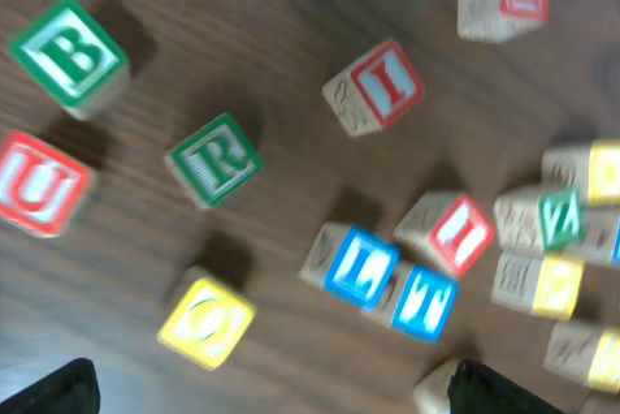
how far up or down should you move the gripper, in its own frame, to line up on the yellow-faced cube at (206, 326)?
3.8 centimeters down
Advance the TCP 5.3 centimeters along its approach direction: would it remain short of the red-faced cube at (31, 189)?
Yes
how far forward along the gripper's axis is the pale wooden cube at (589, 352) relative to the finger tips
12.1 centimeters
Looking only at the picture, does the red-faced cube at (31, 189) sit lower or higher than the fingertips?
Higher
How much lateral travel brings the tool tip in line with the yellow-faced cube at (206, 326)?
2.6 centimeters to the left
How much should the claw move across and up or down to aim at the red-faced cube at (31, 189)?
8.6 centimeters to the left / 2.0 centimeters up
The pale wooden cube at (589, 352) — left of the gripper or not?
No
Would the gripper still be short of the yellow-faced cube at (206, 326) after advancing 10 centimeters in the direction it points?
No
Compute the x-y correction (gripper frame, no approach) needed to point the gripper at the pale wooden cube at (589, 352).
18.9 centimeters to the right / 9.9 centimeters down
